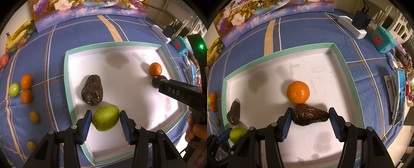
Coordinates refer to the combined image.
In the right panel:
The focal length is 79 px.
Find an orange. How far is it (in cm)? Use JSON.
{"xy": [298, 92], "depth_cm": 10.9}
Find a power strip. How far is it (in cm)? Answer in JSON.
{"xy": [351, 26], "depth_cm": 17.3}
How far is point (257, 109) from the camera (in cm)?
12.7
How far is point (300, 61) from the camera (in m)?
0.153
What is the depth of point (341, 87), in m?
0.141
